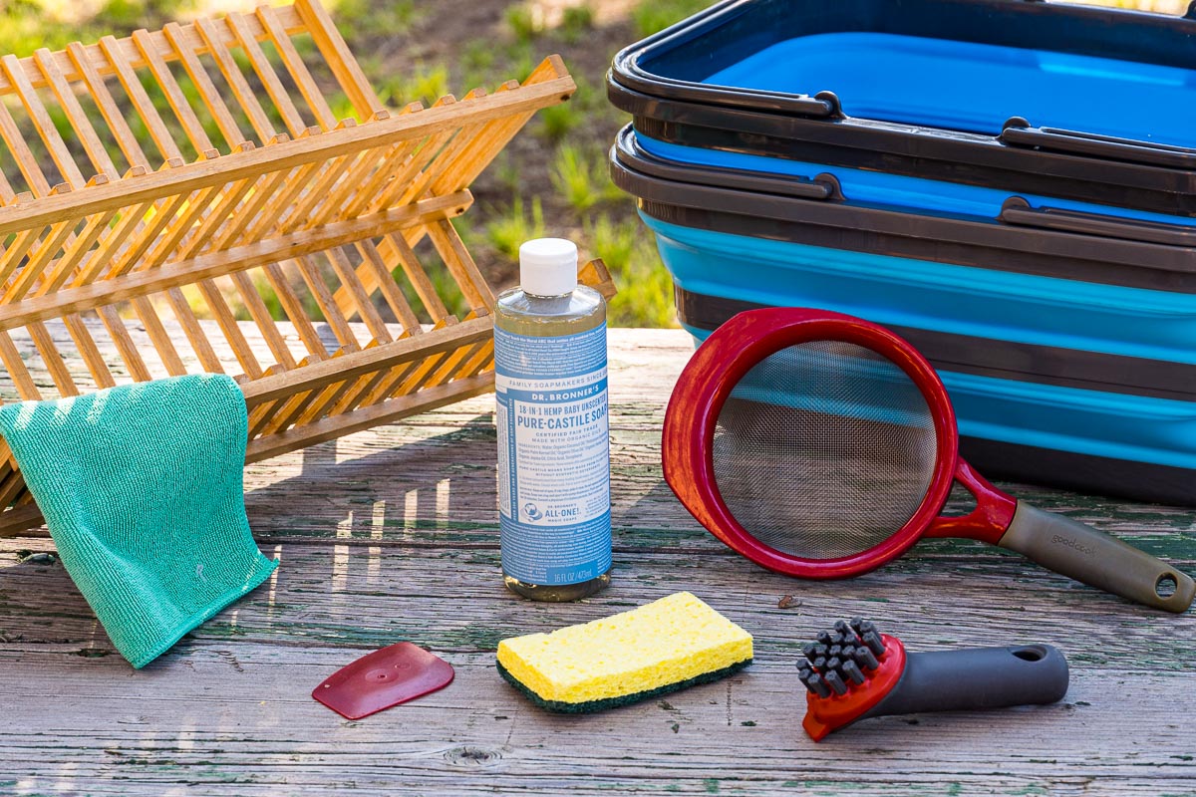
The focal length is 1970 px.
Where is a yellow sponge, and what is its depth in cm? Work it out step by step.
Pixel: (626, 655)
Opposite edges: (503, 676), (749, 636)
Span in pixels = sqrt((749 - 503)^2 + (676 - 636)^2) = 249 px
True span: about 11.9 cm
Distance from the camera = focal length * true span / span in pixels = 1970 * 11.9 / 249 = 94.1 cm
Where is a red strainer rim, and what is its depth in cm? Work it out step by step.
Pixel: (720, 384)
Opposite edges: (670, 398), (955, 469)
Span in pixels = sqrt((955 - 670)^2 + (469 - 398)^2) = 294 px
True span: about 15.1 cm
Distance from the camera = focal length * true span / span in pixels = 1970 * 15.1 / 294 = 101.2 cm
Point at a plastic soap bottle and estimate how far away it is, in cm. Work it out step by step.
Pixel: (551, 427)
Opposite edges: (548, 238), (558, 600)
Span in pixels = sqrt((558 - 548)^2 + (600 - 238)^2) = 362 px
True span: about 18.0 cm
Distance from the camera = focal length * true span / span in pixels = 1970 * 18.0 / 362 = 98.0 cm
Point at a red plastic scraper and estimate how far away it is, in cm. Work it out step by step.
Pixel: (383, 680)
Opposite edges: (311, 695), (448, 664)
Span in pixels = sqrt((448 - 311)^2 + (695 - 664)^2) = 140 px
True span: about 6.8 cm
Distance from the camera = focal length * true span / span in pixels = 1970 * 6.8 / 140 = 95.7 cm
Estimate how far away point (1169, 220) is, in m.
0.97
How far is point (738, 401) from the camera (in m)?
1.03
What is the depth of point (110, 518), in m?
0.98
